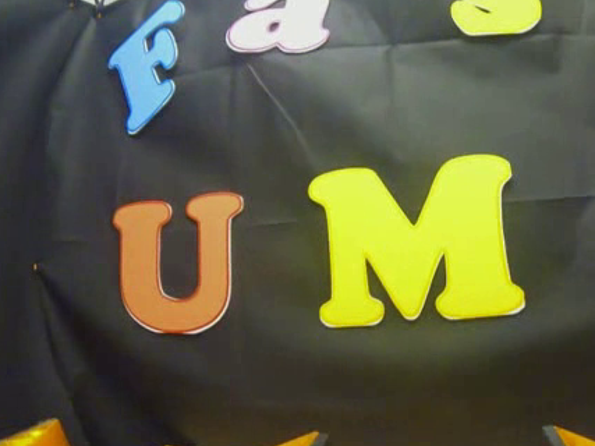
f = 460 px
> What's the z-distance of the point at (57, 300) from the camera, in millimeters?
around 878 mm
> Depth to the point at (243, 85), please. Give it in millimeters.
around 848 mm
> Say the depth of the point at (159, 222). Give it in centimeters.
around 84.4 cm
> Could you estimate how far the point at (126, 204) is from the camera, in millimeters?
around 867 mm
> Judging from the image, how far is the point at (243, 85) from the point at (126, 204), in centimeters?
around 34.7 cm
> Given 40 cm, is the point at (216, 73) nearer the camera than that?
no
